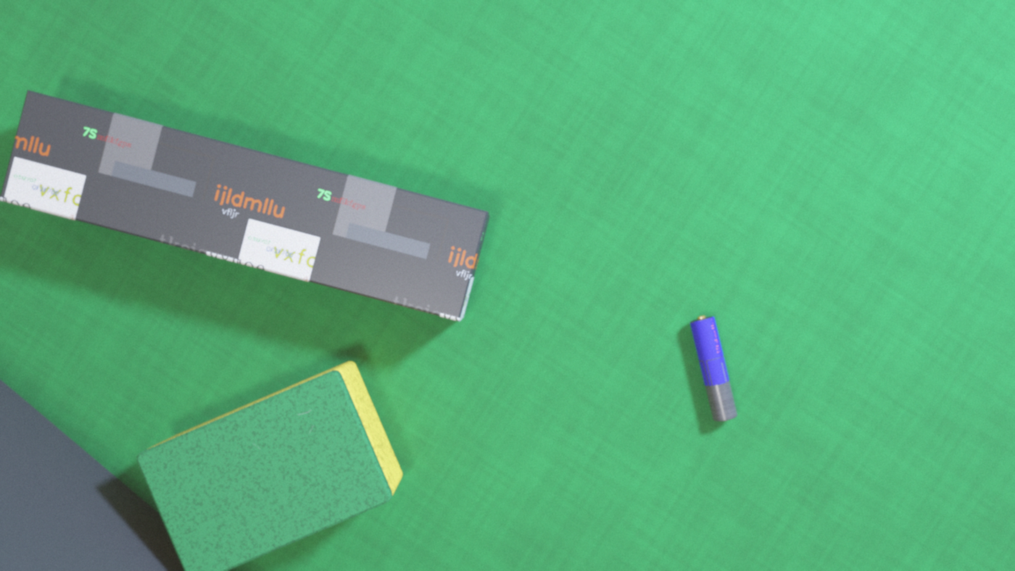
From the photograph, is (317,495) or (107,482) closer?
(317,495)

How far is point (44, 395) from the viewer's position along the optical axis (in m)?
0.38

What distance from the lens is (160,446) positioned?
337 millimetres

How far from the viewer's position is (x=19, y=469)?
0.33 metres

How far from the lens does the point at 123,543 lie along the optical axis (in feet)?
1.11

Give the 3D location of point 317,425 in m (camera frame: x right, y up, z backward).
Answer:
(-0.074, -0.055, -0.337)

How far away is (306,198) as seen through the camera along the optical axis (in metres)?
0.34

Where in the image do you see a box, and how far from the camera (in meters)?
(244,206), 0.341 meters

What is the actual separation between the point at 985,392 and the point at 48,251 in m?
0.41

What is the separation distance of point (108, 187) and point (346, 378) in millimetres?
120

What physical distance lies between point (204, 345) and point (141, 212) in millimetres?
66

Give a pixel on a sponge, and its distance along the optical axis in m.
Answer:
(272, 471), 0.337 m

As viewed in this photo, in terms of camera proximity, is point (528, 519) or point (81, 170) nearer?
point (81, 170)

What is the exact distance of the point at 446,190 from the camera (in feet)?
1.23

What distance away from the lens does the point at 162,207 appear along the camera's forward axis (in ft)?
1.12

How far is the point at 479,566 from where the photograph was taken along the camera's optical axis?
37.8cm

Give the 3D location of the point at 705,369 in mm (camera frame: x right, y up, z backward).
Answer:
(84, -36, -368)

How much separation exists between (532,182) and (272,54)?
126 millimetres
